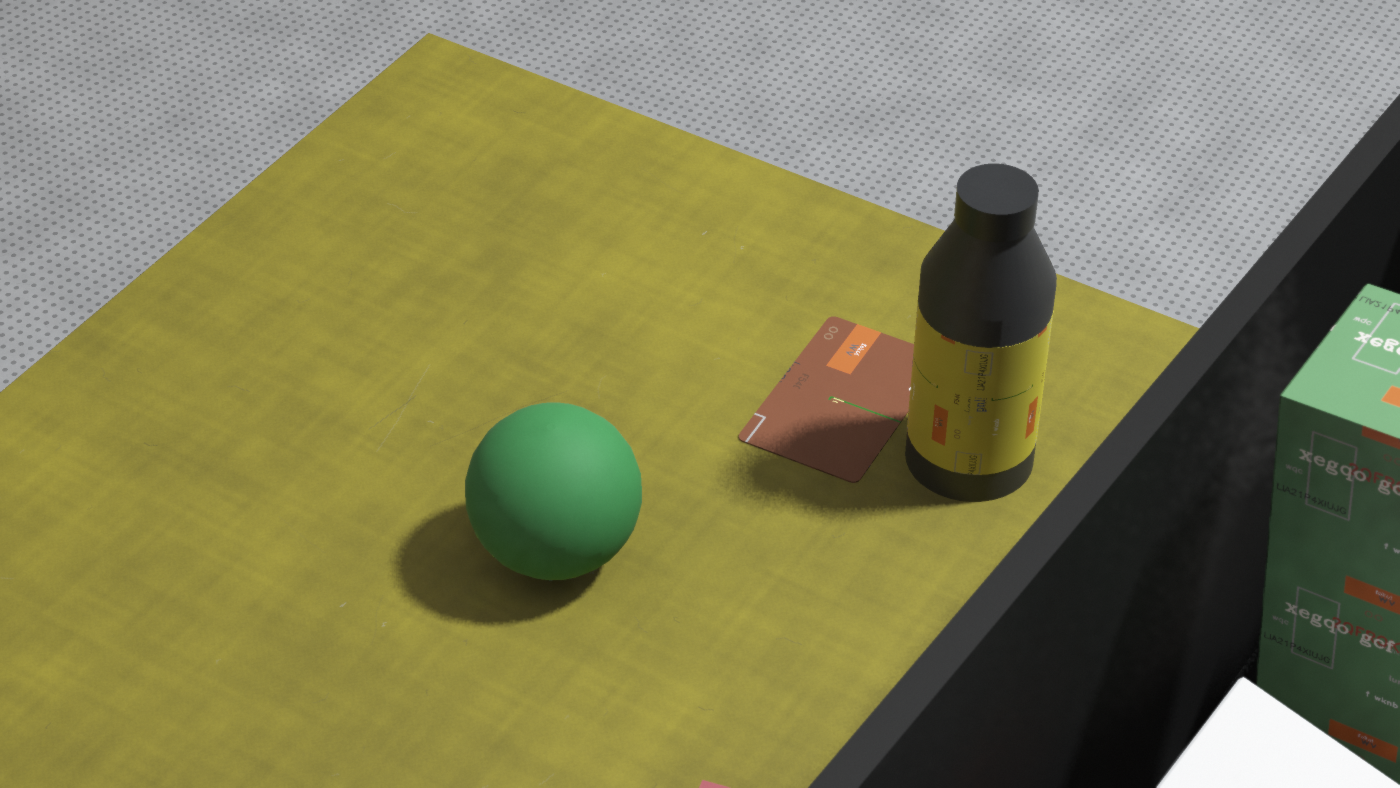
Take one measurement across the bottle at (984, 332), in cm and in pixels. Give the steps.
True span ≈ 5.0 cm
Edge pixels: (916, 324), (1049, 340)
Span in pixels = √((1049 − 916)² + (340 − 324)²) = 134 px
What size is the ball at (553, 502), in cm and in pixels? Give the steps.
True span ≈ 6.5 cm
Edge pixels: (553, 403), (553, 579)
Span in pixels = 579 − 403 = 176 px
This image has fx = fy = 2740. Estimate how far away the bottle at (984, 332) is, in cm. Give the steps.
Distance = focal length × true span / span in pixels = 2740 × 5.0 / 134 = 102.2 cm
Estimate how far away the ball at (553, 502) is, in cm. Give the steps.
Distance = focal length × true span / span in pixels = 2740 × 6.5 / 176 = 101.2 cm
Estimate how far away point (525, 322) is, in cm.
115.2
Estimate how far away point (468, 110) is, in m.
1.260
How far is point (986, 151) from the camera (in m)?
2.525
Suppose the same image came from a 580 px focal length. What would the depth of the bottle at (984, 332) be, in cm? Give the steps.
Distance = focal length × true span / span in pixels = 580 × 5.0 / 134 = 21.6 cm
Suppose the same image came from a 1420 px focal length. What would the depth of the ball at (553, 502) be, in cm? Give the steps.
Distance = focal length × true span / span in pixels = 1420 × 6.5 / 176 = 52.4 cm
